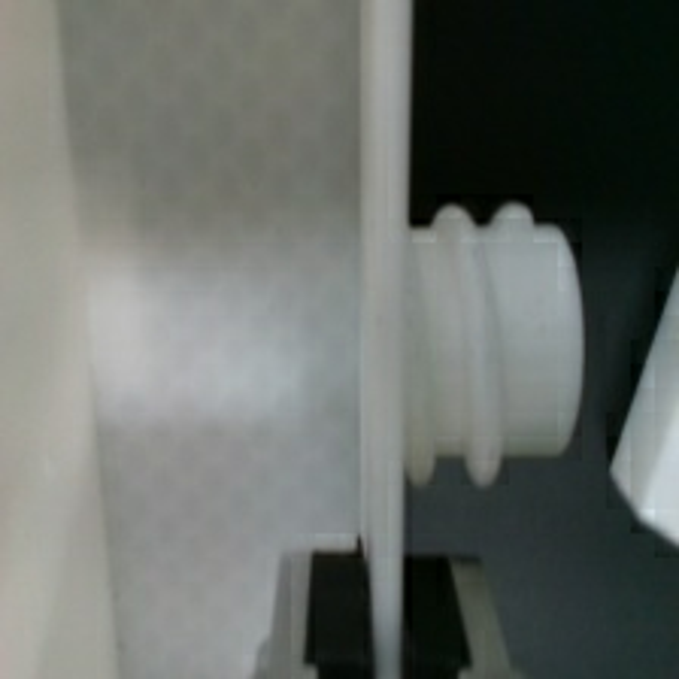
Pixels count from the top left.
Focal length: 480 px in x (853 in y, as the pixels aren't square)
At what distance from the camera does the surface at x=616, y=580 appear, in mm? Roughly 113 mm.
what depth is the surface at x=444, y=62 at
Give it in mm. Roughly 95 mm.
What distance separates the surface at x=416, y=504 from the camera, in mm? Roughly 110 mm.
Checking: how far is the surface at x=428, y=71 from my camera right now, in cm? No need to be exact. Roughly 10 cm.
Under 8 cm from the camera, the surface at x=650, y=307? No.
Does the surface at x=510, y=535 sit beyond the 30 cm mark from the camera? No.
